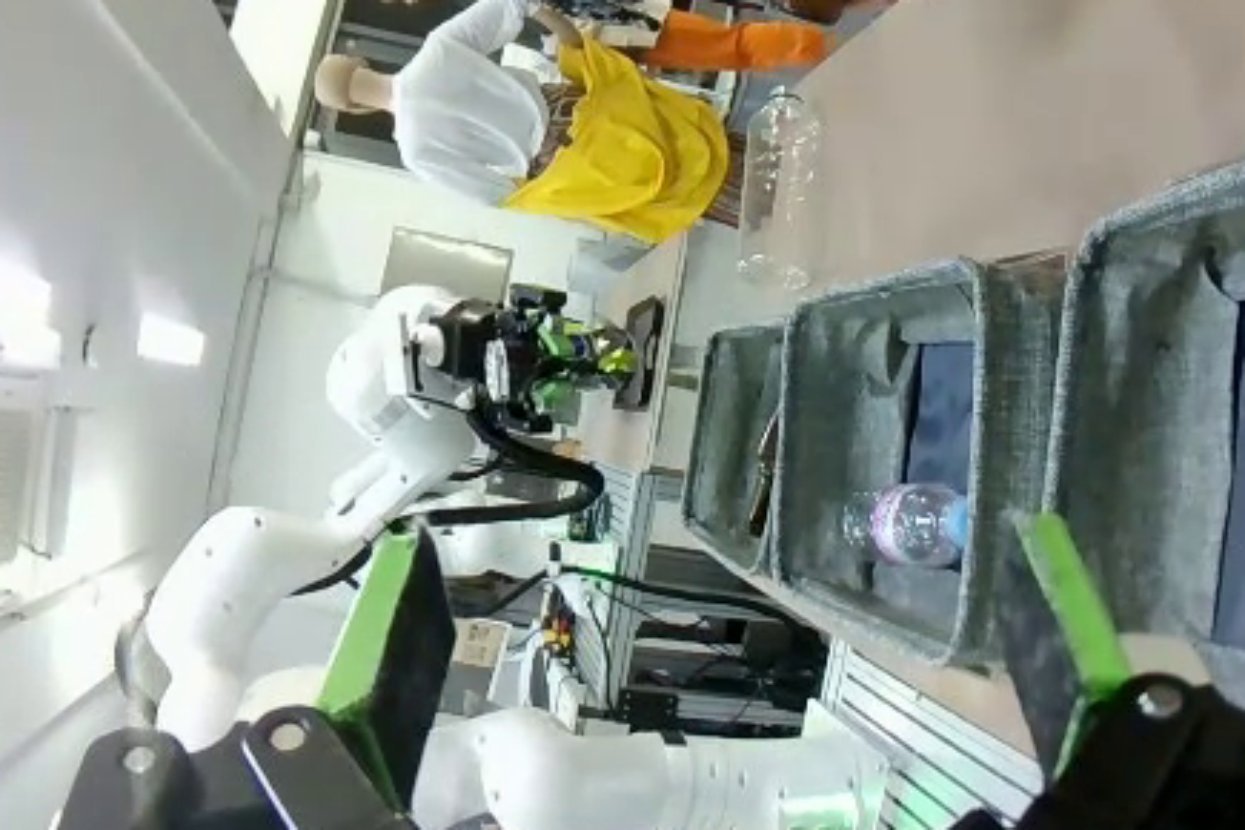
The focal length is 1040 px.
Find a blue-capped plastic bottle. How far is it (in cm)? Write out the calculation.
Pixel: (911, 525)
Edges: (905, 485), (905, 565)
Size in pixels = 565 - 485 = 80 px
True size ≈ 5.3 cm
Depth = focal length · true size / size in pixels = 1040 · 5.3 / 80 = 68.9 cm
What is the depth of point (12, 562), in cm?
271.4
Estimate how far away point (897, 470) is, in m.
0.765
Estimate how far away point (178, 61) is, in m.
3.664
